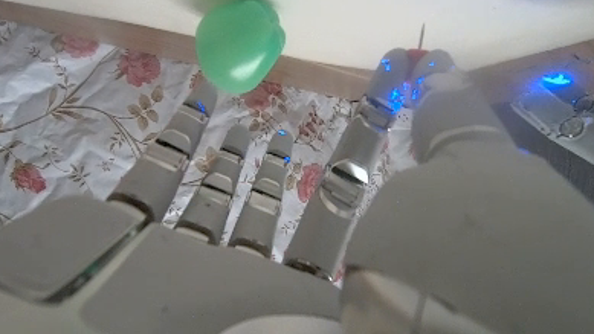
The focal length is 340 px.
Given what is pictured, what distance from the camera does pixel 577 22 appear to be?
29.9 centimetres

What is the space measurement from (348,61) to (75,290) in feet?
1.365

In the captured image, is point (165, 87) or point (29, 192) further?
point (165, 87)

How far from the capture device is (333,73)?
1.865 ft

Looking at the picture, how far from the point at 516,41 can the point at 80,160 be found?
1.801 feet

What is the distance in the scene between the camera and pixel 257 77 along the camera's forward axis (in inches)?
11.58

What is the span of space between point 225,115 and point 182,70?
0.097 meters

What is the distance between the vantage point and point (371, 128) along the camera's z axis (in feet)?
0.416

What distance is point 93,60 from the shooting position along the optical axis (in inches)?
19.03

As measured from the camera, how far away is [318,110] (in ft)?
2.417

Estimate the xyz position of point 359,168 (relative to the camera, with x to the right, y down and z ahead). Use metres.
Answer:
(0.021, 0.001, 0.122)

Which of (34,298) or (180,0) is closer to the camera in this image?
(34,298)

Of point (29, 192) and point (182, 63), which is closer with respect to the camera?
point (29, 192)

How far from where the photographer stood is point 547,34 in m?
0.327

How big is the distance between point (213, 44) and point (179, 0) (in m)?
0.062

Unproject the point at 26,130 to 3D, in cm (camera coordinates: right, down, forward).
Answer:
(-37.1, -4.6, 44.2)

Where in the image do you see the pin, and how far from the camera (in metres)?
(422, 34), 0.340 metres

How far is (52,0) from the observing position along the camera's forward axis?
0.306 m
